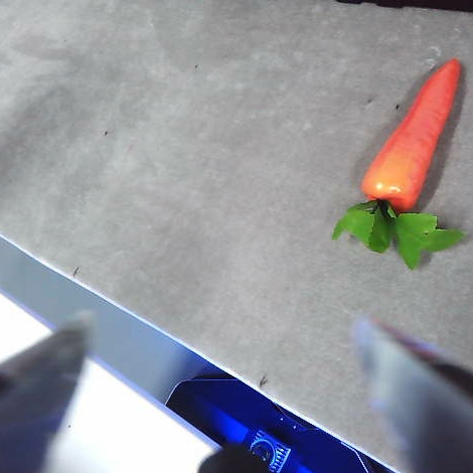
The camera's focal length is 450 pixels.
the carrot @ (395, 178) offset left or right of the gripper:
Right by 12.0 cm.
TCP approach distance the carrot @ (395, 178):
20.2 cm.
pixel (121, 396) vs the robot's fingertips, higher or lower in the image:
Lower.
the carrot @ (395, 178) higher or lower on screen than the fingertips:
Higher.
